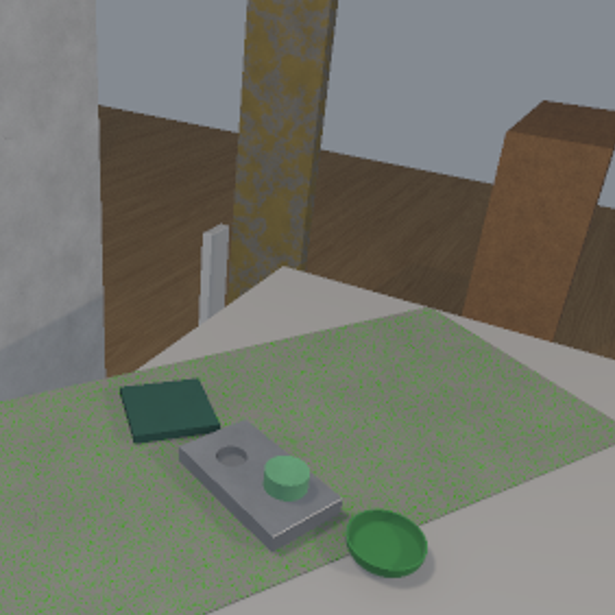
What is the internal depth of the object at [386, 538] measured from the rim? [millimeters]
9
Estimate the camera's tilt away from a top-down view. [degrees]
64
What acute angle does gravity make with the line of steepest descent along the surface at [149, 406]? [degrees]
90
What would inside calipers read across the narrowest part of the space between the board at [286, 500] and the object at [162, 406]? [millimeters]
12
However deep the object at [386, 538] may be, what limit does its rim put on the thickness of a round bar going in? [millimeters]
55
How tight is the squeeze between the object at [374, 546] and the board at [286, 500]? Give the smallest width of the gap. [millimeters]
15
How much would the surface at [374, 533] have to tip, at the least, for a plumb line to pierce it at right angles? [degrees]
1
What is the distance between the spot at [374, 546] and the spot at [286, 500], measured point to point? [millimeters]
70
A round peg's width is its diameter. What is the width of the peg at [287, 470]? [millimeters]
34
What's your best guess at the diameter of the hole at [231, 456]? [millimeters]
25
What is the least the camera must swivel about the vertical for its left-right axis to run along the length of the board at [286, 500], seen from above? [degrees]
47
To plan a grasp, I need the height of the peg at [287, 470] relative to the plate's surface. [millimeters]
15
